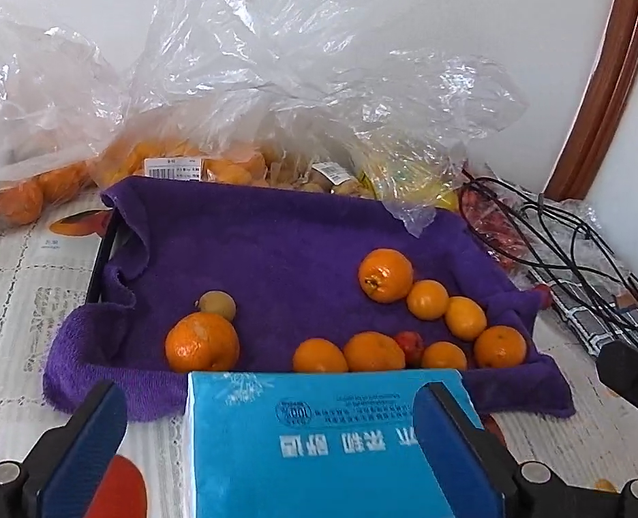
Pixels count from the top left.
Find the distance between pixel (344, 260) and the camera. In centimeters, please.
37.6

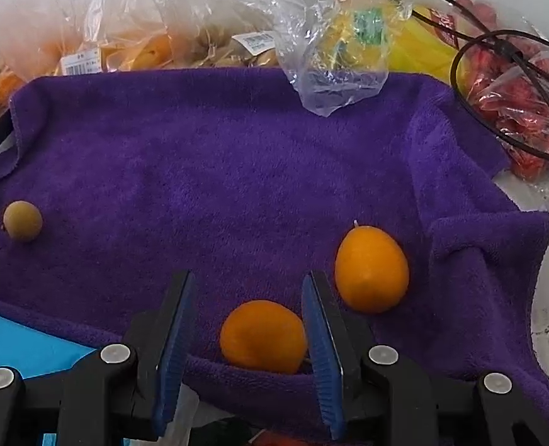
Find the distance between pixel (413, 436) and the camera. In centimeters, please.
5.8

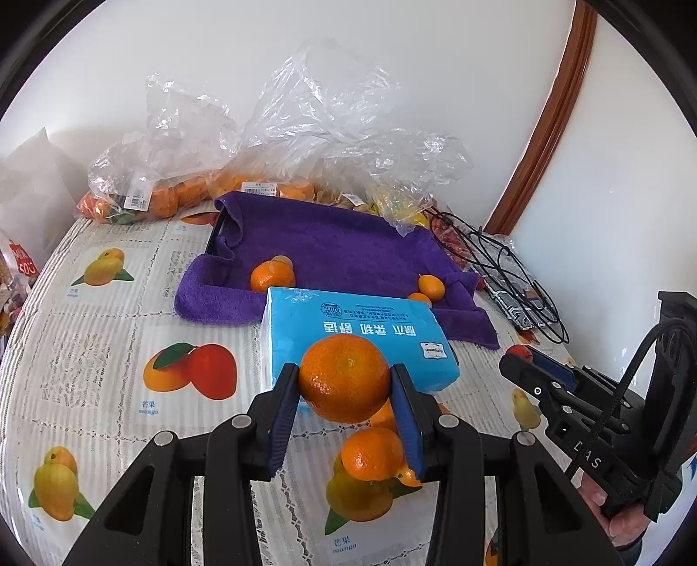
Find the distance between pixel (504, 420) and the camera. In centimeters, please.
24.7

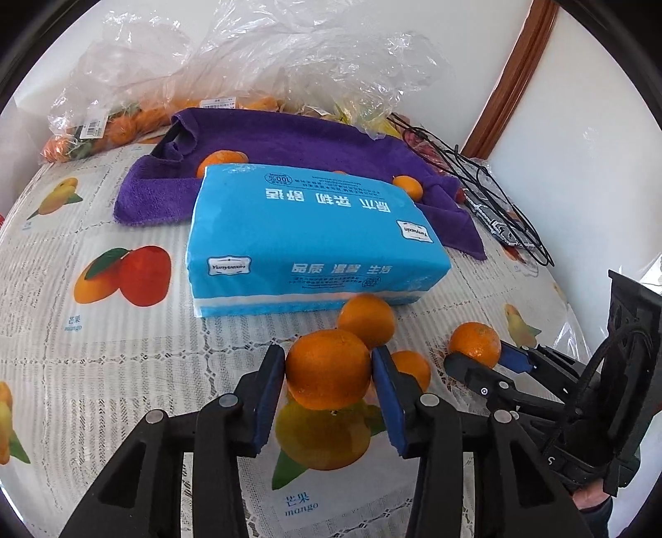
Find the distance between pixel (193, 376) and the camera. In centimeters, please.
11.6

